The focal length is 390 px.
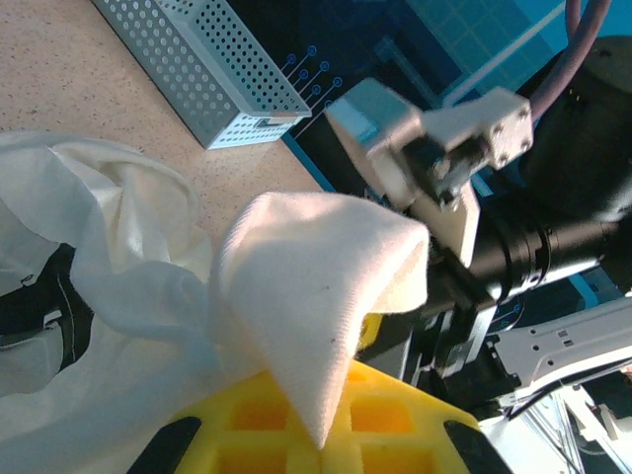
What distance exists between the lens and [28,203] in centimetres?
24.5

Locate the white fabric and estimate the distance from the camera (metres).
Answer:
[316, 286], 0.070 metres

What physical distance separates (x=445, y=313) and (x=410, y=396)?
0.301 ft

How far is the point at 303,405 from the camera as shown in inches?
2.43

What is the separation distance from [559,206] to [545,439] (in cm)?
82.5

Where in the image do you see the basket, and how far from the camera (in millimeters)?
[198, 69], 470 millimeters

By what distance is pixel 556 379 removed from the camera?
41.2cm

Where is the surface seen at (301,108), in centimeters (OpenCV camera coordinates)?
(-2.4, -21.4, 64.0)

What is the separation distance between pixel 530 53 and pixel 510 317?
17.80 inches

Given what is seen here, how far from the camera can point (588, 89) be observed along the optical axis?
0.150 m

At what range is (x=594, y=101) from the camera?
148 millimetres

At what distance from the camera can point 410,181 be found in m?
0.147

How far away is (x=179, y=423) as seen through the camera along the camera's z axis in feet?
0.203

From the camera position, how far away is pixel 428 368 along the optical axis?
17.7 centimetres

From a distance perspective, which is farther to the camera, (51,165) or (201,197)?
(201,197)

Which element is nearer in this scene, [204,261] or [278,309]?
[278,309]

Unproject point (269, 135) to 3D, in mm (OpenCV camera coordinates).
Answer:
(-75, -160, 612)

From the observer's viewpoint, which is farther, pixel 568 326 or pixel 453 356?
pixel 568 326

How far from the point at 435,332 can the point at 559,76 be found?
112mm
